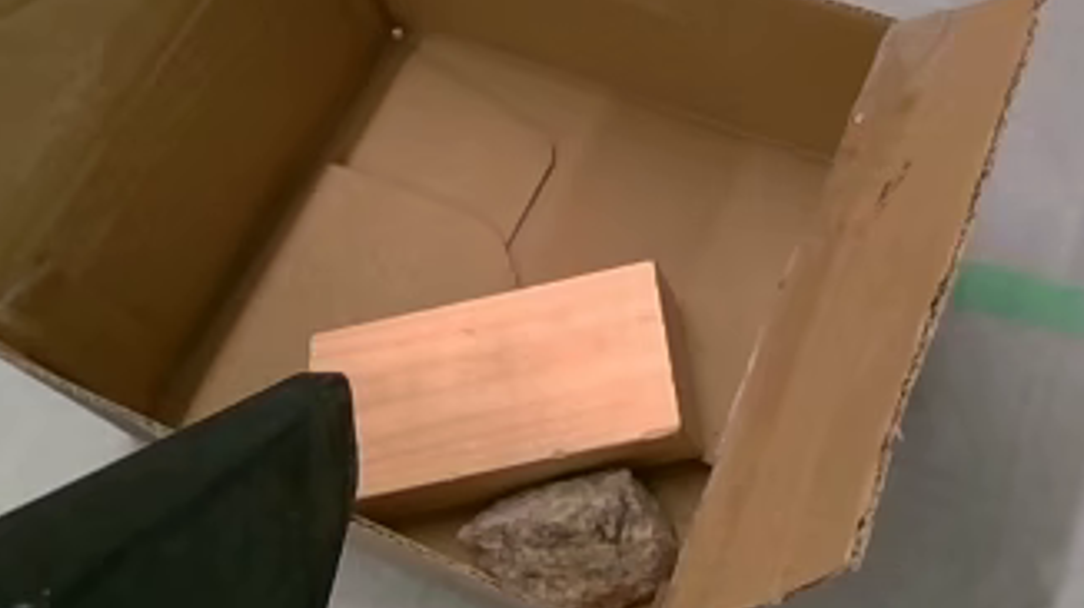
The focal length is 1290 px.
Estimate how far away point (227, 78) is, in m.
0.458
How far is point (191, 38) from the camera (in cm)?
43.7
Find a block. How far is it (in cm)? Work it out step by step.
Location: (500, 393)
Edge pixels: (482, 300), (521, 482)
Span in the image = sqrt((521 - 482)^2 + (482 - 300)^2) = 186 px
True span ≈ 6.3 cm
Distance = focal length * true span / span in the image = 1290 * 6.3 / 186 = 43.7 cm
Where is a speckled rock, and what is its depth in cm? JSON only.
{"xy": [580, 543], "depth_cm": 40.8}
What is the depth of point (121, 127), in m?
0.420
